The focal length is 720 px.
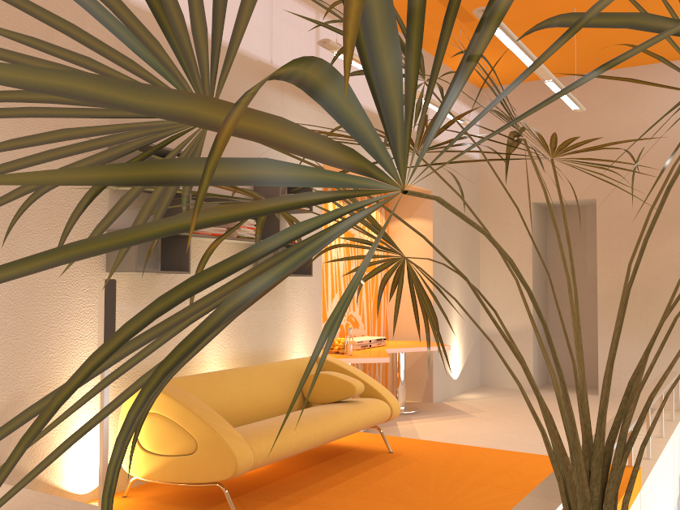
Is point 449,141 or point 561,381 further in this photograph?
point 449,141

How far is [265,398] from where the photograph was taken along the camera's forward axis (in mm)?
5079

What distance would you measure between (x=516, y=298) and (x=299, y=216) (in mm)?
4898

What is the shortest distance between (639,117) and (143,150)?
23.7ft

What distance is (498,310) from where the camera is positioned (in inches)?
405

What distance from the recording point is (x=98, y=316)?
3970mm

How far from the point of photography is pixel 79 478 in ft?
13.6

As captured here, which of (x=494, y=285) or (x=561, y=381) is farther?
(x=494, y=285)

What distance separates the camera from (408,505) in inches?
167

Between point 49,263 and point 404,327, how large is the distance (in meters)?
8.67

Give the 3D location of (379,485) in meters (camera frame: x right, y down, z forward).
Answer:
(0.26, 1.48, 4.65)

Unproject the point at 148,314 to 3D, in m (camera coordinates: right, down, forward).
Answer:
(-0.16, 0.05, 0.59)

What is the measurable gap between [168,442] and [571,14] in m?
3.71

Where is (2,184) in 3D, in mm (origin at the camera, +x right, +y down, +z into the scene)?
(-188, -39, 393)

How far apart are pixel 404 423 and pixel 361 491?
307 cm

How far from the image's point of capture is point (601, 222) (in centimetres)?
964

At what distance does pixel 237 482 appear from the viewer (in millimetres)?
4654

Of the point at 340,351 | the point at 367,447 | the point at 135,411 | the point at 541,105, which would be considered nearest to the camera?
the point at 135,411

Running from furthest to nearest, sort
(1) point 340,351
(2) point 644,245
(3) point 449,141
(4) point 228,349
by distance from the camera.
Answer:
1. (1) point 340,351
2. (4) point 228,349
3. (3) point 449,141
4. (2) point 644,245

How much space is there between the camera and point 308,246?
749 mm

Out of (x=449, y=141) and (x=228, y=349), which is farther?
(x=228, y=349)

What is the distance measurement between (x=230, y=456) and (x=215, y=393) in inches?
33.6

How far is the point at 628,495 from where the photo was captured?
1827 mm
